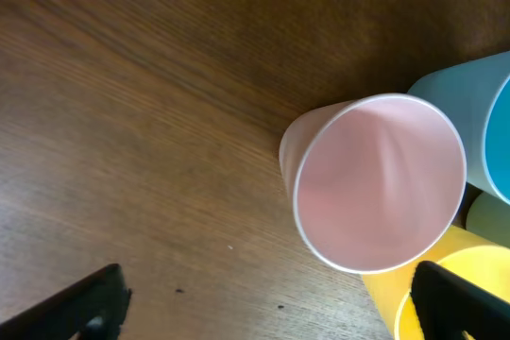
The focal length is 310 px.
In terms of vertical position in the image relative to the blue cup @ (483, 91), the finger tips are further down.
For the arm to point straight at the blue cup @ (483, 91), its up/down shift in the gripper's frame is 46 millimetres up.
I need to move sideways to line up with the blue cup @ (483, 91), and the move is 90 millimetres to the right.
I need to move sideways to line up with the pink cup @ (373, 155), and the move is 62 millimetres to the right.
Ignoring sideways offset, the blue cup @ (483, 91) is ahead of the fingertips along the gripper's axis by 61 millimetres.
